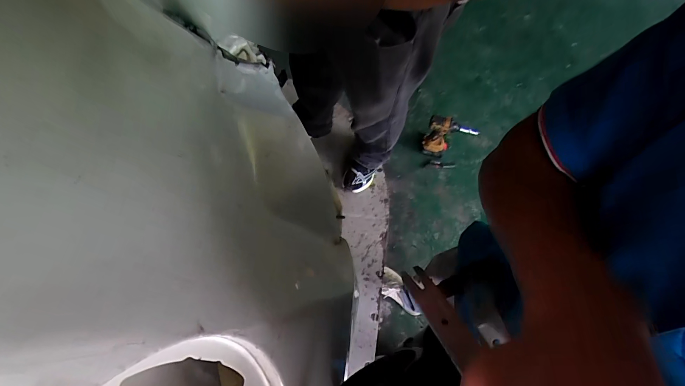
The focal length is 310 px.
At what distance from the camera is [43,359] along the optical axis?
98mm

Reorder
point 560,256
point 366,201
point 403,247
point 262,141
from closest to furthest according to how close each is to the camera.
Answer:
point 560,256 < point 262,141 < point 366,201 < point 403,247

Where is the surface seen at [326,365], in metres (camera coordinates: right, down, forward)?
(-0.014, 0.150, 0.273)

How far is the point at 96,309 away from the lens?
118mm

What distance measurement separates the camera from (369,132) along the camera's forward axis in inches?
38.49

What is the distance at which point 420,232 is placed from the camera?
145.0 centimetres

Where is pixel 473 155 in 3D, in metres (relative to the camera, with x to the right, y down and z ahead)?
(0.654, -0.185, 1.565)

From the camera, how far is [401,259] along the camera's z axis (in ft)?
4.661

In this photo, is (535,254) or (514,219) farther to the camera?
(514,219)

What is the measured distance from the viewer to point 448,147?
1.562 meters

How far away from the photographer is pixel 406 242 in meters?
1.447

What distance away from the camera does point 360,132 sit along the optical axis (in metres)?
0.973

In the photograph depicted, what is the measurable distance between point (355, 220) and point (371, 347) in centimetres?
45.3

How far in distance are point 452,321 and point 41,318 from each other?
221 millimetres

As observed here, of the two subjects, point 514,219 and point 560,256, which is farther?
point 514,219

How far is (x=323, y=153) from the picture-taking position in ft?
4.496

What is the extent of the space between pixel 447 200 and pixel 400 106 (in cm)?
75.1

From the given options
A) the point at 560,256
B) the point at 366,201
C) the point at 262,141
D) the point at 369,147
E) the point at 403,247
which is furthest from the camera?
the point at 403,247

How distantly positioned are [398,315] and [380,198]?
1.612 feet

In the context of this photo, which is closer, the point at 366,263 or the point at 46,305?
the point at 46,305

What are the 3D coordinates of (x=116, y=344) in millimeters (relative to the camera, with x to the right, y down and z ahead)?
(-85, 57, 118)

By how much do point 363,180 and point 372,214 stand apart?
0.143m
